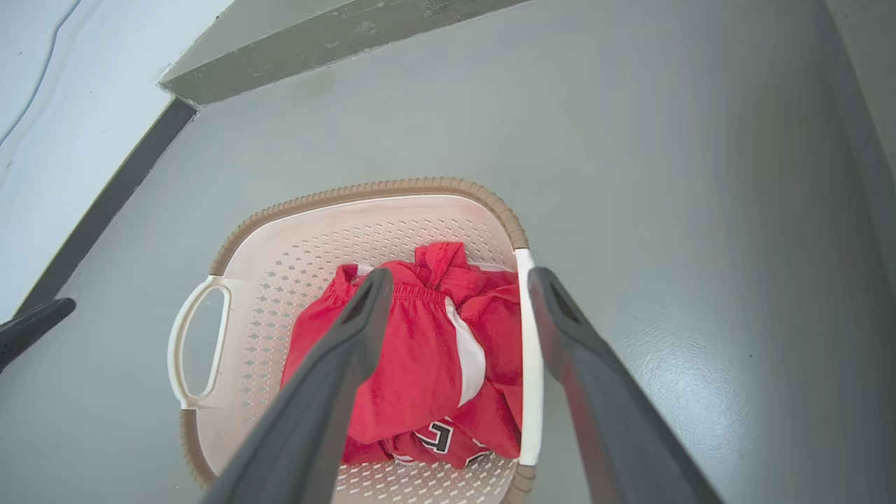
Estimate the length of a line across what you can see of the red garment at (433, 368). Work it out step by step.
True span ≈ 16.0 cm
Edge pixels: (431, 461), (438, 243)
Apparent span = sqrt((438 - 431)^2 + (461 - 243)^2) = 218 px
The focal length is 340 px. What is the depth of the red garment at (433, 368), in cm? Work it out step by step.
Depth = focal length * true span / apparent span = 340 * 16.0 / 218 = 25.0 cm
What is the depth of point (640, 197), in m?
0.284
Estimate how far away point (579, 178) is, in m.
0.306
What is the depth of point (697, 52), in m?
0.290
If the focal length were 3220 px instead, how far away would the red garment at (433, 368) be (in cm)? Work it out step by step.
Depth = focal length * true span / apparent span = 3220 * 16.0 / 218 = 236.3 cm
